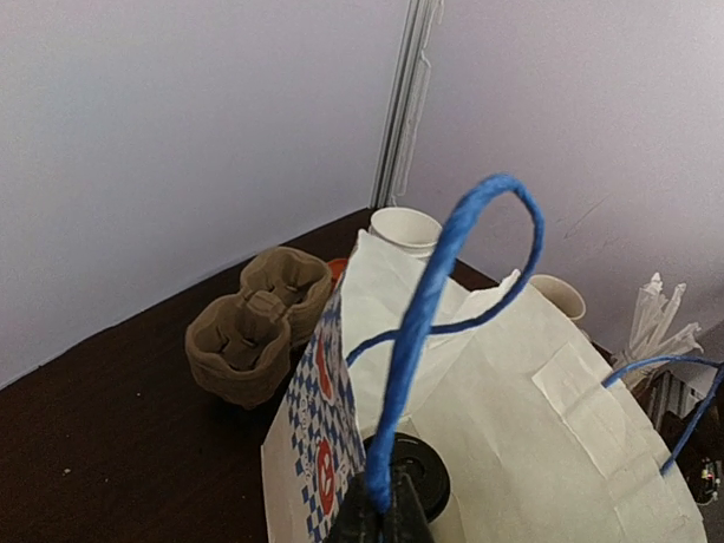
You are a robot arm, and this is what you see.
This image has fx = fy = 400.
line length the spot at pixel x=183, y=481 to the brown pulp cup carrier seen at x=254, y=327 - 19.6 cm.
depth reading for the spot at pixel x=520, y=234 - 73.2 cm.
distance camera to the brown pulp cup carrier seen at x=254, y=327 - 44.8 cm.
the spot at pixel x=491, y=163 z distance from camera - 71.9 cm.
closest between the spot at pixel x=240, y=41 and the spot at pixel x=183, y=481 - The spot at pixel x=183, y=481.
the spot at pixel x=653, y=136 z distance from camera - 49.3 cm.
